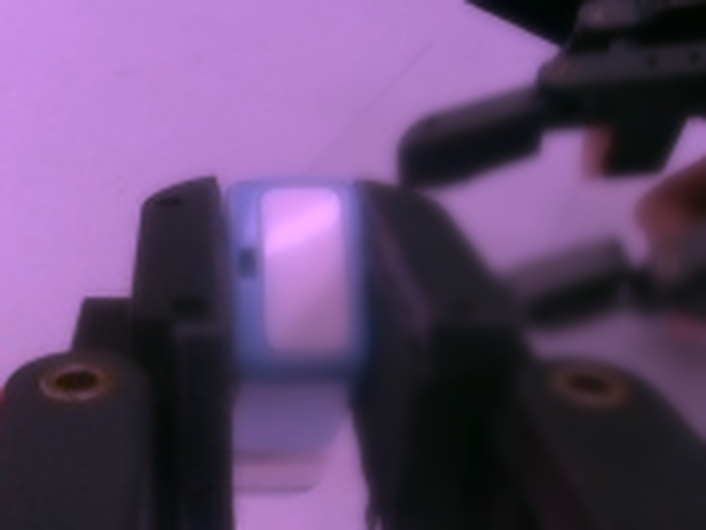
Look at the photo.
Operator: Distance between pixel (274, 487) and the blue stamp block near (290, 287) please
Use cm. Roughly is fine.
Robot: About 4 cm.
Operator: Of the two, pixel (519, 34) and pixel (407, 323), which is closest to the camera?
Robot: Pixel (407, 323).
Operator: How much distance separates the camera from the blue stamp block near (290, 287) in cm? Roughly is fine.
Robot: About 10 cm.
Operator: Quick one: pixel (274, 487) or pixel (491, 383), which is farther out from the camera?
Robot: Pixel (274, 487).
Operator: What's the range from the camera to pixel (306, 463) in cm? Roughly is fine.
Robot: About 12 cm.
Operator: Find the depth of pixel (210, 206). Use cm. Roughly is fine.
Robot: About 11 cm.
